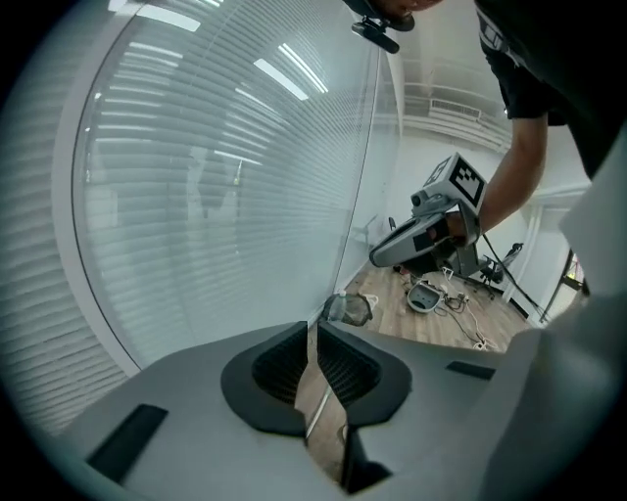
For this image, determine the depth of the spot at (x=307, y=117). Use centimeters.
35.9 centimeters

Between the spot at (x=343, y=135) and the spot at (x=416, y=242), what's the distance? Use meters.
0.650 meters

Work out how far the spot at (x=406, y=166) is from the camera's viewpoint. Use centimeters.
246.1 centimeters

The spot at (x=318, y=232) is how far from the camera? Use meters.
0.662 meters

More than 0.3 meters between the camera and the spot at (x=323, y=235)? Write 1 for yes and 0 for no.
1

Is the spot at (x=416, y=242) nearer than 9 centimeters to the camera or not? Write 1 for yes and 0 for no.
0

